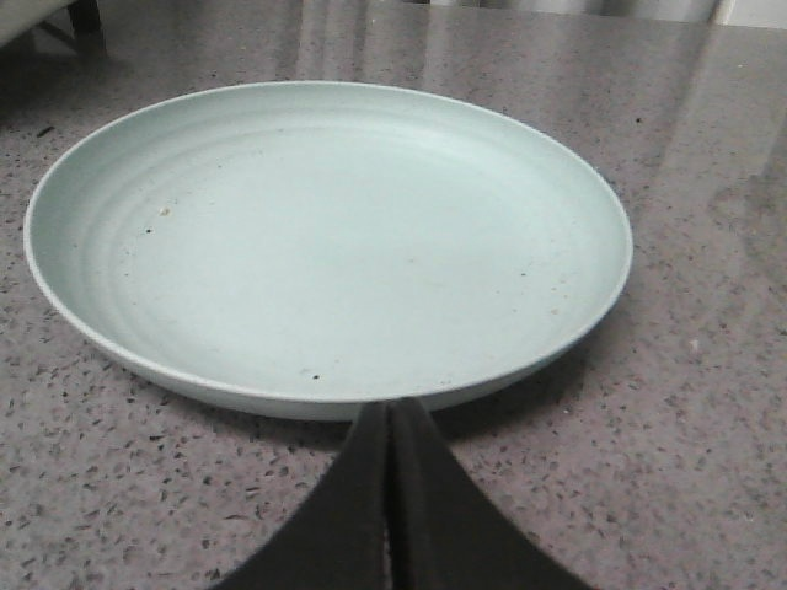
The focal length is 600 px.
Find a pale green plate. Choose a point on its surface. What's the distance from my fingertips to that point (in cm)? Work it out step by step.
Where the fingertips would meet: pixel (401, 445), depth ≈ 11.7 cm
Pale green plate: pixel (319, 232), depth ≈ 23.7 cm
Ahead = object depth - fingertip depth = 23.7 - 11.7 = 12.0 cm
Right of the fingertips ≈ -3.2 cm
Down from the fingertips ≈ -5.1 cm
Distance = √(ahead² + right² + down²) = √(12.0² + (-3.2)² + (-5.1)²) = 13.4 cm
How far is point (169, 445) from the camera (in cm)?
15.9
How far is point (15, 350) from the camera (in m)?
0.18
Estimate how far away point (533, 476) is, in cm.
16.0
